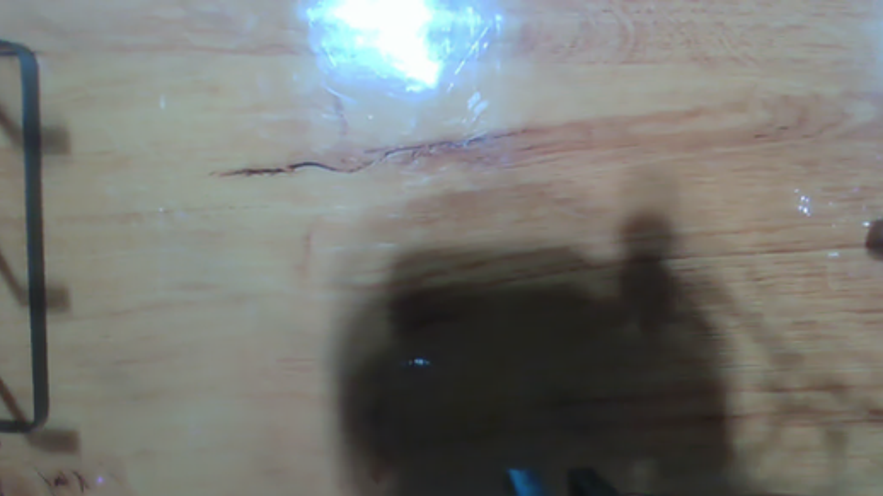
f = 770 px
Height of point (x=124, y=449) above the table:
0.0 inches
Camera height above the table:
16.0 inches
